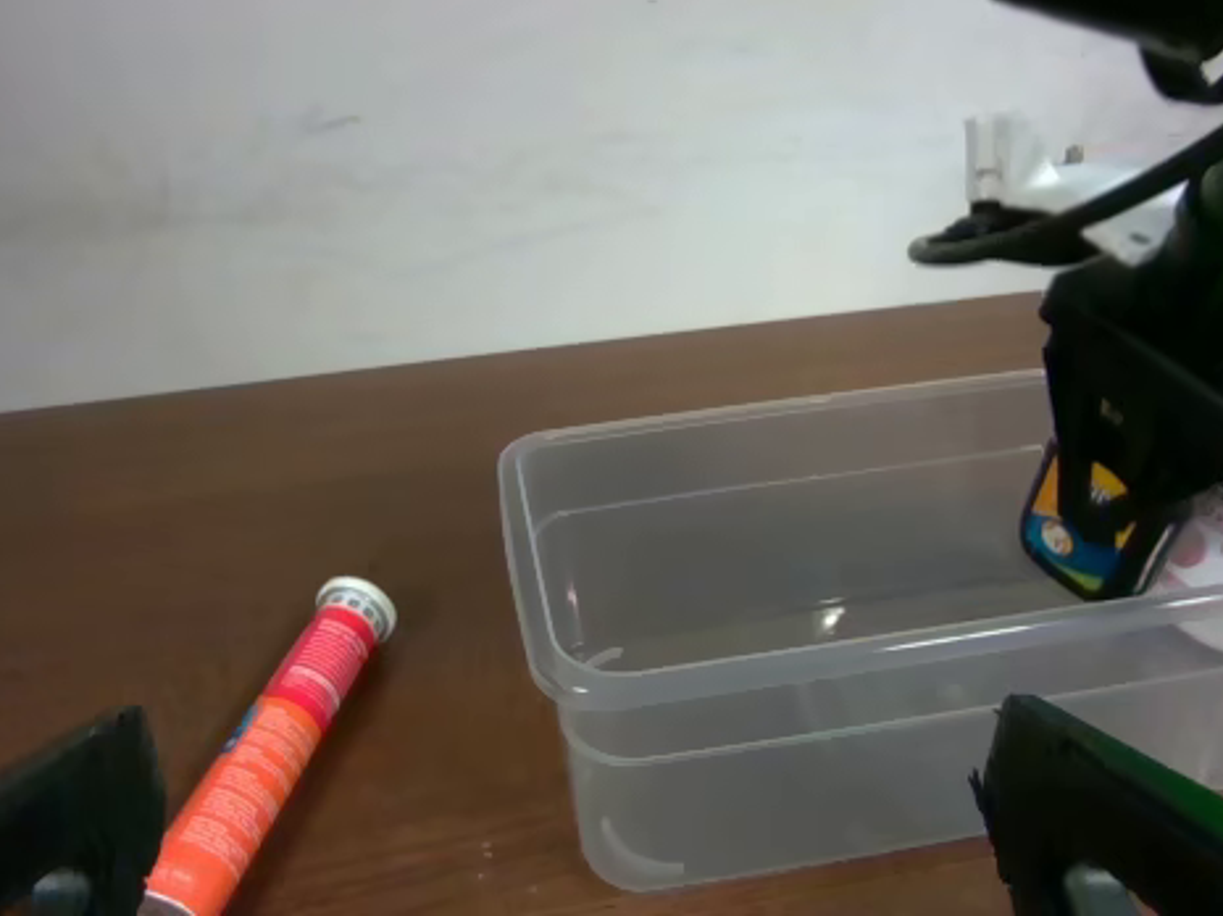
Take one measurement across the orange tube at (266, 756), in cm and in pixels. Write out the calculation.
Actual size ≈ 2.7 cm
Opposite edges: (231, 735), (299, 775)
Size in pixels = √((299 − 231)² + (775 − 735)²) = 79 px
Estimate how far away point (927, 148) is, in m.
0.623
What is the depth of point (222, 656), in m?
0.366
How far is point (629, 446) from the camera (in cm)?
31.8
